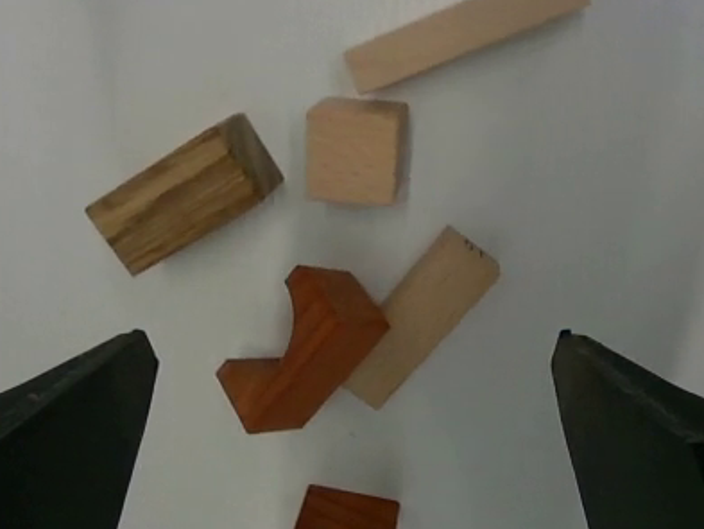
Guess how far the spot at pixel [185, 316] is from the lens. -> 0.290 meters.
The spot at pixel [34, 479]: less than 0.22 meters from camera? -> Yep.
How far does the camera sit from the spot at pixel [396, 242]? -> 0.262 meters.
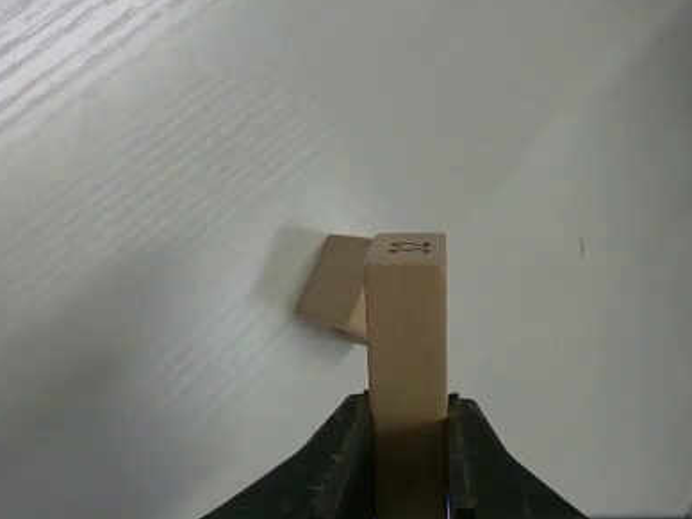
Guess how far the spot at pixel [632, 325] is from the lens. -> 0.361 meters.
The spot at pixel [79, 288]: less than 0.3 meters from camera? -> Yep.
How far does the camera sit from the spot at pixel [436, 86]? -> 0.262 meters.
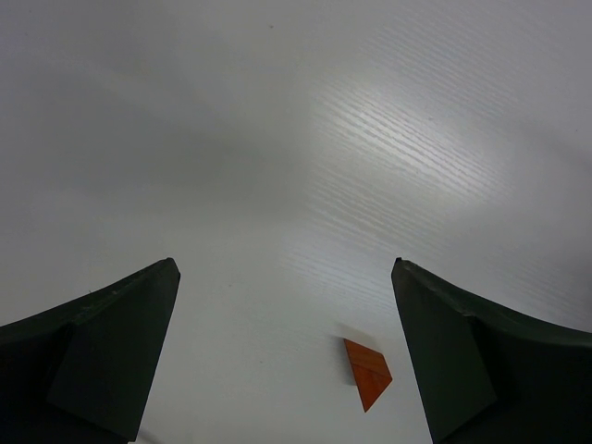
Guess how far the spot at pixel [557, 229] is from the lens. -> 0.280 meters.
The spot at pixel [511, 118]: less than 0.6 meters from camera? -> Yep.
How far does the camera sit from the spot at pixel [121, 28]? -> 0.208 meters.
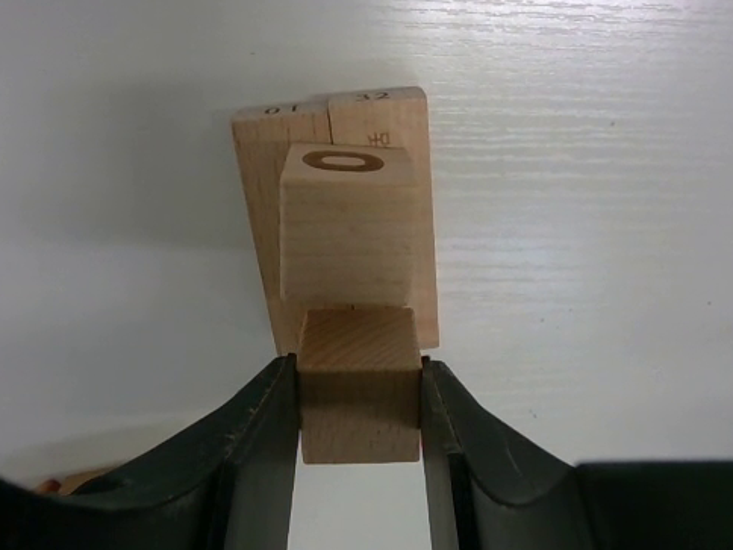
Guess how far the spot at pixel [177, 159] is from the lens. -> 0.164 meters.
The spot at pixel [523, 209]: less than 0.1 meters from camera? -> Nope.
How far does the camera sit from the spot at pixel [709, 82]? -> 0.161 meters.
